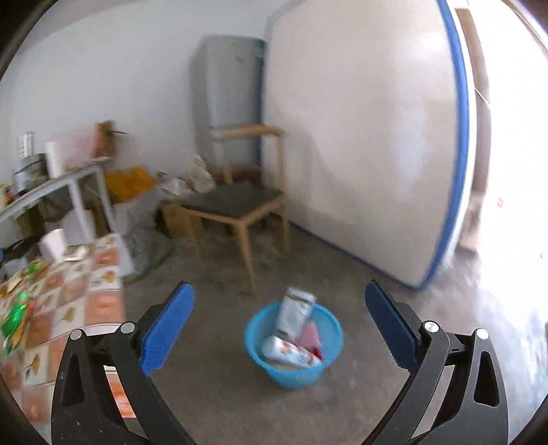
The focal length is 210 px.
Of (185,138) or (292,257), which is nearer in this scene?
(292,257)

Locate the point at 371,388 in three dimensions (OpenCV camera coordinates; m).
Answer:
(0.284, 0.513, 0.461)

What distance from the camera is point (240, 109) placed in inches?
60.01

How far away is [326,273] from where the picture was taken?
3.336 ft

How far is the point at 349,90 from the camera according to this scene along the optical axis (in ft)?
2.809

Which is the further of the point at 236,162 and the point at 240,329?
the point at 236,162

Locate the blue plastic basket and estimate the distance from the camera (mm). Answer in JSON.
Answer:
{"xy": [293, 367], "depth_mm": 443}

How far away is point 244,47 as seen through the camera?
1280mm

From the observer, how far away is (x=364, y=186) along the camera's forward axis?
961mm

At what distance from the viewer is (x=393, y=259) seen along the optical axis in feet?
3.021

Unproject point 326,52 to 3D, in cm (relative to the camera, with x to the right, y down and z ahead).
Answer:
(25.7, -96.6, 86.1)

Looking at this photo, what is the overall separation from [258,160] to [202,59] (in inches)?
42.28

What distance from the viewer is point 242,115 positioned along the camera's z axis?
156.0 centimetres

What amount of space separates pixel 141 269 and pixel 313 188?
1125 millimetres

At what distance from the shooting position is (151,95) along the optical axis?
1.466 m

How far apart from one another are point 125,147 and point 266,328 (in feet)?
6.632

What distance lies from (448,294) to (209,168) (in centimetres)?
189.4

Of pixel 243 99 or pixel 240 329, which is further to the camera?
pixel 243 99

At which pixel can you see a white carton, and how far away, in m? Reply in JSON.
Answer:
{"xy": [296, 309], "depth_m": 0.555}
